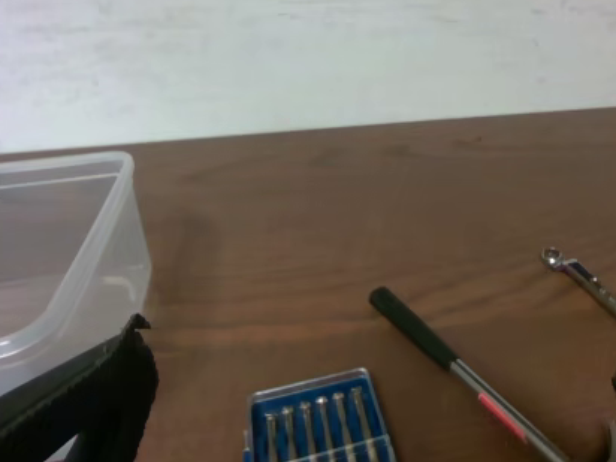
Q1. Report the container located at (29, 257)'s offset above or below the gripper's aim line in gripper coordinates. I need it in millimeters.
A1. down by 121 millimeters

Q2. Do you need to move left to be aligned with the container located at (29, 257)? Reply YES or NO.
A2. YES

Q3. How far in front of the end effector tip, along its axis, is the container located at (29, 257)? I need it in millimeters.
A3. 232 millimeters

